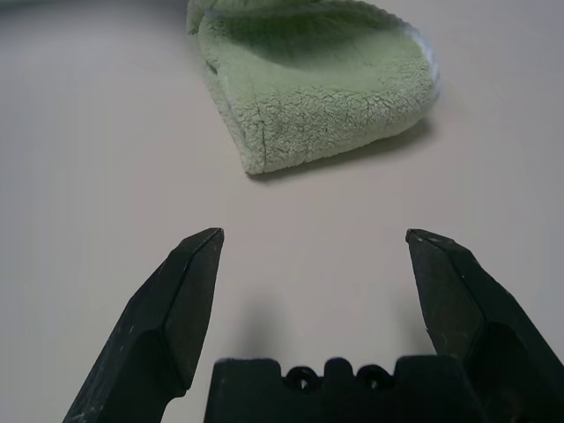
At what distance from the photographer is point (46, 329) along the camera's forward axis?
0.161m

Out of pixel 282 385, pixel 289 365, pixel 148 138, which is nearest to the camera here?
pixel 282 385

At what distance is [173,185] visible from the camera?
0.686 feet

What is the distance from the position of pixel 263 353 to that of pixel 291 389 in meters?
0.109

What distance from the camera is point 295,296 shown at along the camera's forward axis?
180 millimetres

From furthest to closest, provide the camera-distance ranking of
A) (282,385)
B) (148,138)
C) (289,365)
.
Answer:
(148,138)
(289,365)
(282,385)

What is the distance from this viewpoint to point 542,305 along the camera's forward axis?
0.189 m

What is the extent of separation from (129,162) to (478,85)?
28.3 centimetres

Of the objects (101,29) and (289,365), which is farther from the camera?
(101,29)

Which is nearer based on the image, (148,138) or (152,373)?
(152,373)

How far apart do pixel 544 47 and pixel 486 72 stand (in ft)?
0.293

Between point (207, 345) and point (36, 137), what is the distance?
6.87 inches

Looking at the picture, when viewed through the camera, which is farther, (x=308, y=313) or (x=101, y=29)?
(x=101, y=29)

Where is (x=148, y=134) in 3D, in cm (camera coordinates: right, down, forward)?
(-8.6, -5.3, 22.9)

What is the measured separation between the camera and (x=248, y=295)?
17.8 centimetres

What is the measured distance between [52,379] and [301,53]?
0.215 metres

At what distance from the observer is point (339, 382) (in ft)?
0.202

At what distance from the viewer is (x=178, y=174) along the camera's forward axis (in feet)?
0.701

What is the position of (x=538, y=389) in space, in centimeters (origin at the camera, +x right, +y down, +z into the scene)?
(4.9, 3.3, 6.5)

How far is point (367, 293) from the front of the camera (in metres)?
0.184

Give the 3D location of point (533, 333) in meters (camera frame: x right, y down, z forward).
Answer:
(0.054, 0.025, 0.072)

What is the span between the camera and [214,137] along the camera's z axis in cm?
23.3

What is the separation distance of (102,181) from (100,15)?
0.183m
